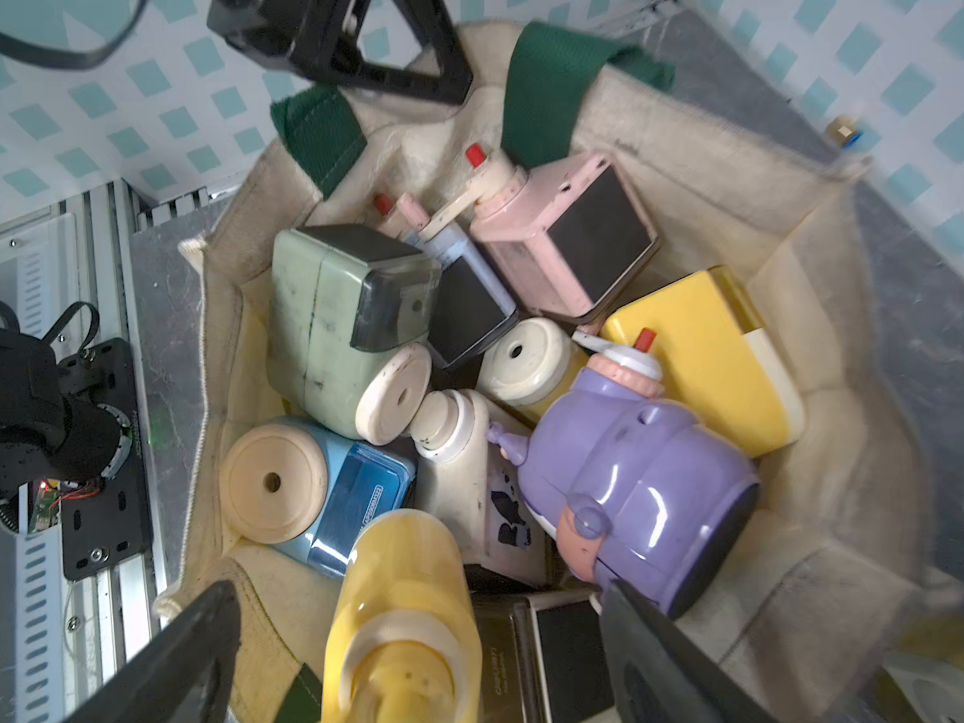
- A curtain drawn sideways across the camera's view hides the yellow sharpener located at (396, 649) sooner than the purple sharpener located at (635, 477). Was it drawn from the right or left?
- Left
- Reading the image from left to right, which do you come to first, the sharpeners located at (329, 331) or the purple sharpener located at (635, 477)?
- The sharpeners
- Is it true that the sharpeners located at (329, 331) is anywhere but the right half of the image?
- Yes
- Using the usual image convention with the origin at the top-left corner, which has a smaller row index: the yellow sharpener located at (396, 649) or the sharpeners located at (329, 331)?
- The sharpeners
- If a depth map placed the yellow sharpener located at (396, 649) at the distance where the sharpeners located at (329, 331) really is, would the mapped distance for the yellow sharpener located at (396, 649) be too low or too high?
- Too high
